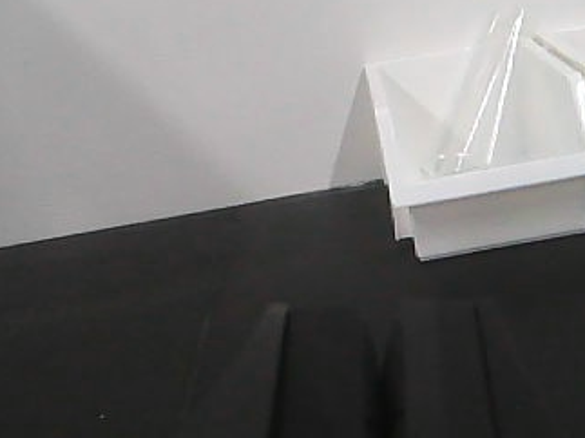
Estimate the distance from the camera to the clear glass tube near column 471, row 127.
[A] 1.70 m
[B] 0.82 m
[B] 0.82 m
